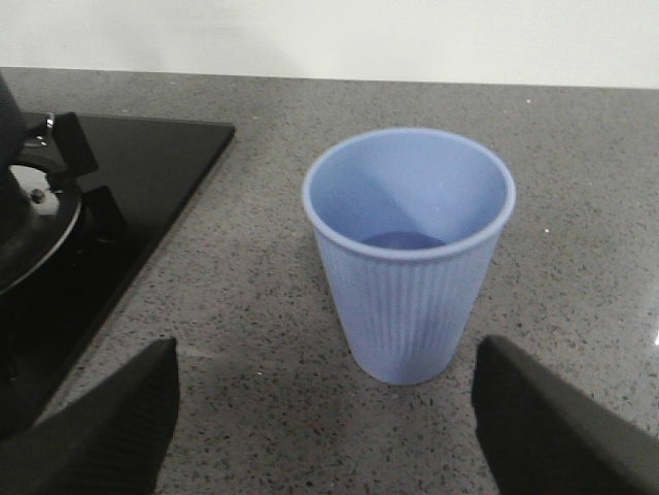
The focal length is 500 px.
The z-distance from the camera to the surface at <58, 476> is 65 millimetres.
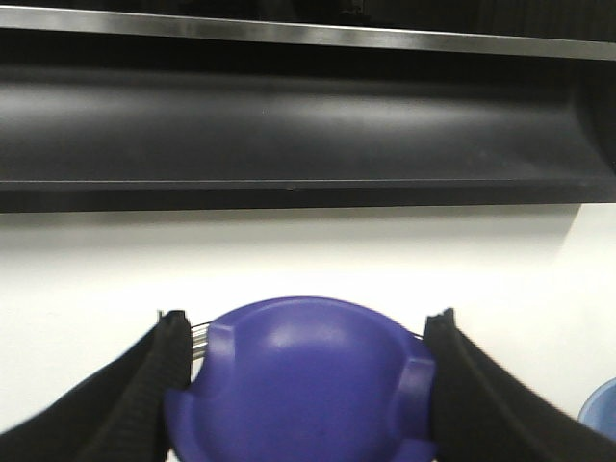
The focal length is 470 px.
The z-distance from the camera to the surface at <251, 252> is 431 millimetres.
